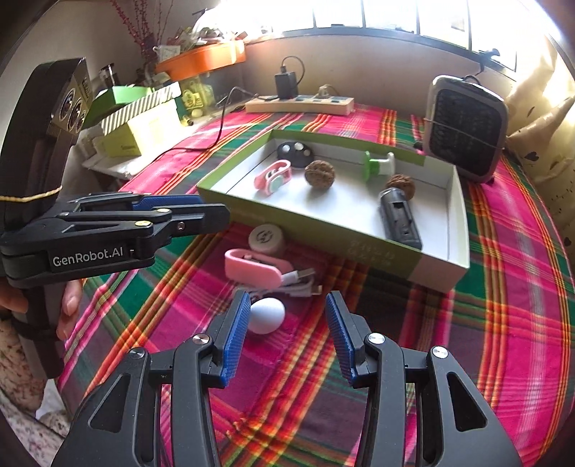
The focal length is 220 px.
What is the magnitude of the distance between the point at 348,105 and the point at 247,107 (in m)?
0.248

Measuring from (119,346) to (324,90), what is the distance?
0.560 meters

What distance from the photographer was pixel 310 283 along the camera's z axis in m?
0.149

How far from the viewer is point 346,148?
9.60 inches

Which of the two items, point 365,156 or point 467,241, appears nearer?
point 467,241

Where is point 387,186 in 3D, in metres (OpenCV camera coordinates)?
(0.100, -0.054, 0.197)

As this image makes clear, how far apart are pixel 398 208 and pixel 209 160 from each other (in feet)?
0.921

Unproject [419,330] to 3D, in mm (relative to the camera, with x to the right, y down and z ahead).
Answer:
(91, 61, 123)

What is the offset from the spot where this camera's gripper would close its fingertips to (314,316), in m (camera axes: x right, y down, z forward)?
(0.019, 0.014, 0.014)

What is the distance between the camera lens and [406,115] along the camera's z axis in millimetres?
401

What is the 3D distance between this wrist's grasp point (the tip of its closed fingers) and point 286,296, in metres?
0.026

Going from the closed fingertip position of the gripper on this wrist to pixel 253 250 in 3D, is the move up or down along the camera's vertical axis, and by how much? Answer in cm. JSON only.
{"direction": "up", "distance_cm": 3.0}

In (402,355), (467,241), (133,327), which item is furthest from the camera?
(133,327)

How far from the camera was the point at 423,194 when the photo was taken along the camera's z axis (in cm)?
20.5

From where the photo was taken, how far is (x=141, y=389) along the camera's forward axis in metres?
0.046

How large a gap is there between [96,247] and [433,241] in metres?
0.229

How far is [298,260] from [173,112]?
534mm

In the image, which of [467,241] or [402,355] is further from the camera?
[467,241]

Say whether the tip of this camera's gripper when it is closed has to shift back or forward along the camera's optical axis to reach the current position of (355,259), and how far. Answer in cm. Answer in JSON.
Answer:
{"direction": "forward", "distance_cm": 3.0}

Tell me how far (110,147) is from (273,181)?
1.969ft

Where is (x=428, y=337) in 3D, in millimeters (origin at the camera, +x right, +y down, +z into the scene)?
(97, 66, 118)

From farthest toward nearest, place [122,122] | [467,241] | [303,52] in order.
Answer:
[303,52] > [122,122] > [467,241]

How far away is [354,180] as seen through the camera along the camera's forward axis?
0.763 ft

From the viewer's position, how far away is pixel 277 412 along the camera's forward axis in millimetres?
103

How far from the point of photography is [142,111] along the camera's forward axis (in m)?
0.368

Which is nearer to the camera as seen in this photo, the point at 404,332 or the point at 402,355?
the point at 402,355

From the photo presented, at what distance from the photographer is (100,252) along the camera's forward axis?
0.063 metres
